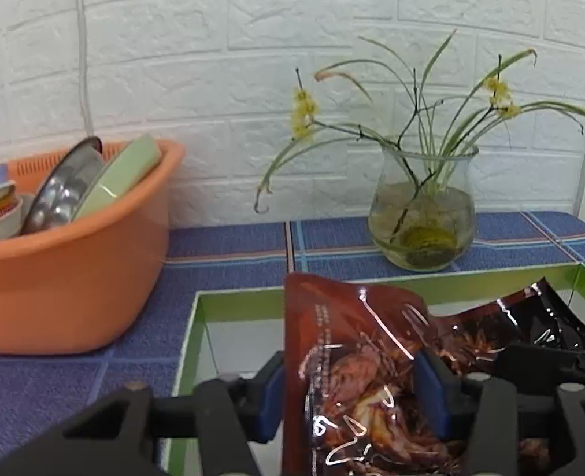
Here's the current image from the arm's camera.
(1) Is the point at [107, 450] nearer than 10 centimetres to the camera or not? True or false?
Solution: True.
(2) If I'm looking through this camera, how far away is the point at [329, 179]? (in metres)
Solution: 0.521
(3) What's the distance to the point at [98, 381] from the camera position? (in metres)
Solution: 0.292
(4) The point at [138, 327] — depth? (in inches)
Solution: 13.8
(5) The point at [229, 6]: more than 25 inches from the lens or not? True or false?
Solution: False.
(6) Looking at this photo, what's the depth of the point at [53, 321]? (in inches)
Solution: 11.2
